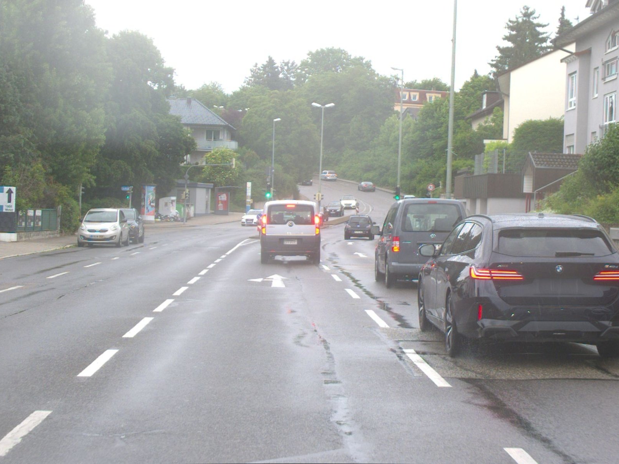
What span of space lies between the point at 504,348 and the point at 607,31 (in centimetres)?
4765

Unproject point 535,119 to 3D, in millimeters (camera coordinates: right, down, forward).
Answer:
(12250, -6051, 72094)

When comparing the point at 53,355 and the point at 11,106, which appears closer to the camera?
the point at 53,355

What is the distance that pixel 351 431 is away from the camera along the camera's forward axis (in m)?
9.12

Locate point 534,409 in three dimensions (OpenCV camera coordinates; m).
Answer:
(1.76, 1.38, 10.40)

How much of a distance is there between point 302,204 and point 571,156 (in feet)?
66.8

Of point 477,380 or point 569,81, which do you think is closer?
point 477,380

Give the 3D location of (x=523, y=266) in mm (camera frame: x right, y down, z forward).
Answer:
(2034, 322, 12653)

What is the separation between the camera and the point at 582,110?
198ft

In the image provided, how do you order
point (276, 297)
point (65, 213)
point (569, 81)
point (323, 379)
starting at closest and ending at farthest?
point (323, 379) → point (276, 297) → point (65, 213) → point (569, 81)

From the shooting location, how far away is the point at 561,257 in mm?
12647

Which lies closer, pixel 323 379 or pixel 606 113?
pixel 323 379

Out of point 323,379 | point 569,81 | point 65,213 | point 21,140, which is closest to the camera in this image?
point 323,379

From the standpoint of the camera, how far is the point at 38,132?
186ft

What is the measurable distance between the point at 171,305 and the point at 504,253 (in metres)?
8.61

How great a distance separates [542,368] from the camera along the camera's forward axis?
12.7 metres

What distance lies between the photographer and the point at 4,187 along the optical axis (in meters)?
53.2

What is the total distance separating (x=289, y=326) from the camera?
17011mm

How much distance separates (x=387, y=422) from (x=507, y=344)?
12.5 feet

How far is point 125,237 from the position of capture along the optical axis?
54.0 m

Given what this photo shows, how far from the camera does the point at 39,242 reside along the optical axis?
164ft

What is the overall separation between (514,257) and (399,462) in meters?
5.04

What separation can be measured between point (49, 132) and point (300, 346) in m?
49.8
